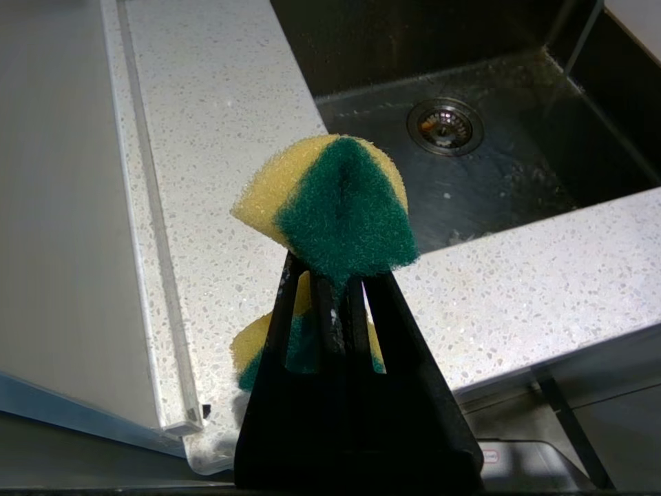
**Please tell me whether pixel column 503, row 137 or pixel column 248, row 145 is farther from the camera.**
pixel column 503, row 137

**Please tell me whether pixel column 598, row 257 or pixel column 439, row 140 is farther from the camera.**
pixel column 439, row 140

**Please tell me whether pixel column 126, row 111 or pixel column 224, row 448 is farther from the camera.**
pixel column 126, row 111

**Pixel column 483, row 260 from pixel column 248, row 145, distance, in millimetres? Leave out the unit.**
213

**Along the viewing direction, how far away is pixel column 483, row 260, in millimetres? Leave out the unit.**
339

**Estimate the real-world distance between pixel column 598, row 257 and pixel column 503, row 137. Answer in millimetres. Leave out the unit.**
388

